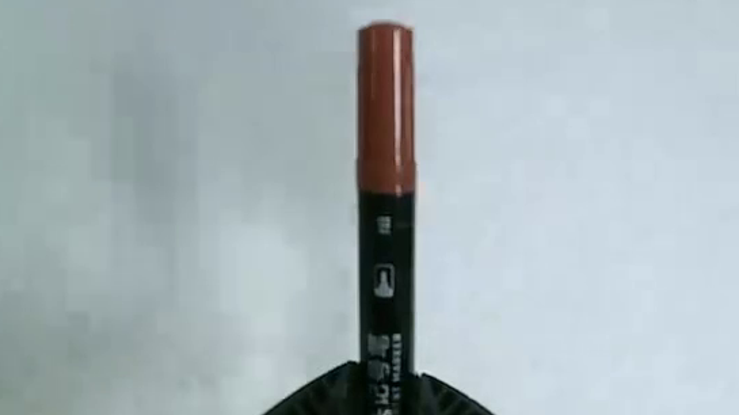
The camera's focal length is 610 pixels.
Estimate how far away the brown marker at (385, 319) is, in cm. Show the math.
Real size ≈ 1.1 cm
Opposite edges: (359, 319), (413, 319)
Size in the image = 413 − 359 = 54 px
Depth = focal length × real size ÷ size in the image = 610 × 1.1 ÷ 54 = 12.4 cm
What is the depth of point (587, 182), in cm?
20.7
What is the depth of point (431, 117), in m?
0.19
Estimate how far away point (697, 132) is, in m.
0.21
